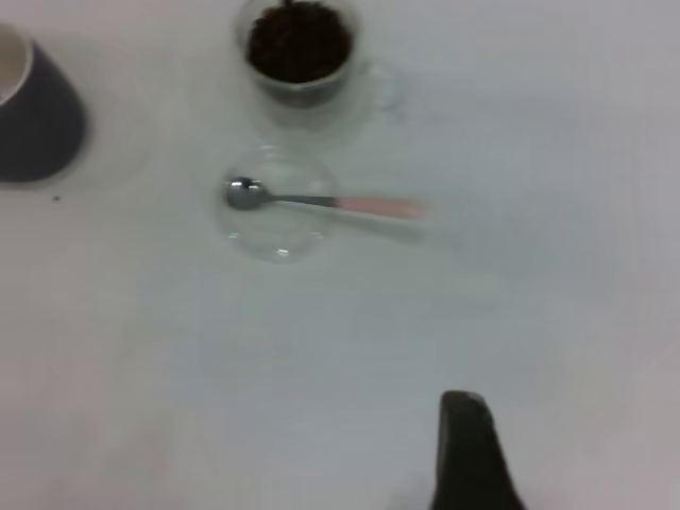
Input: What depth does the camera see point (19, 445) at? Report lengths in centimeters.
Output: 42.2 centimeters
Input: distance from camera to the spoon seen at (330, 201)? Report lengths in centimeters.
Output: 47.8 centimeters
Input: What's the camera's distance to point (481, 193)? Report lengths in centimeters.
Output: 48.3 centimeters
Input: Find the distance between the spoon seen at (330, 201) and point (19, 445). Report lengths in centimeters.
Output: 26.5 centimeters
